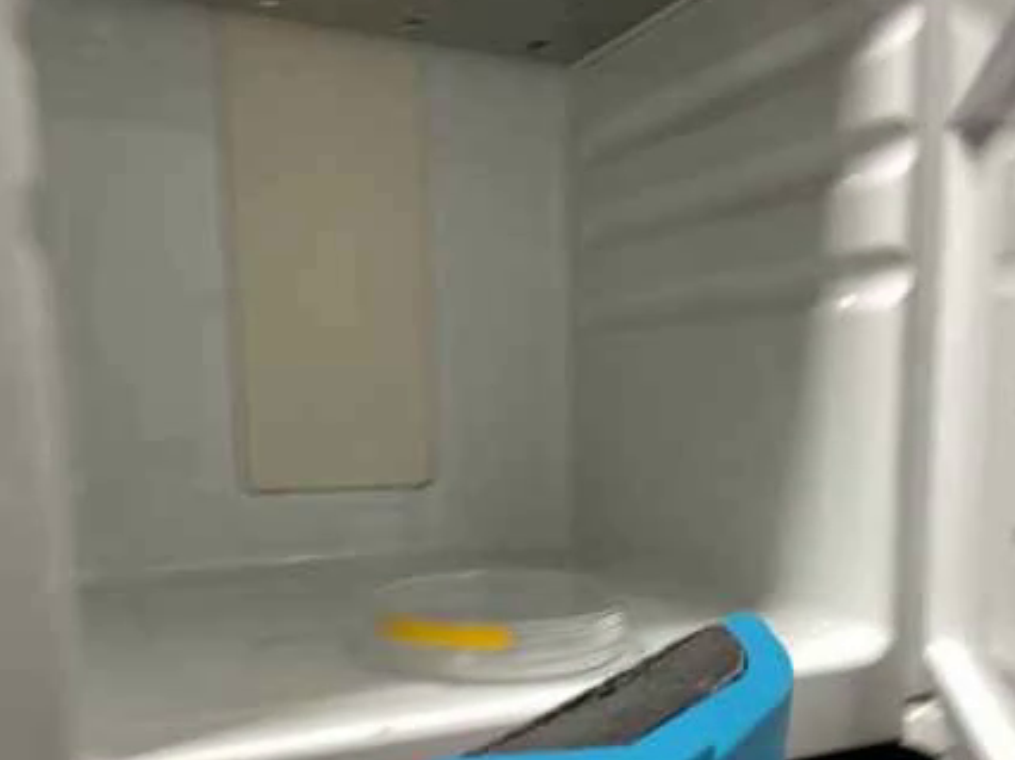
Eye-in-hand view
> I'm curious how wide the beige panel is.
9.5 cm
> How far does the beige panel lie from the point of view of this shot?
52.6 cm
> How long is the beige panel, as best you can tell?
22.0 cm
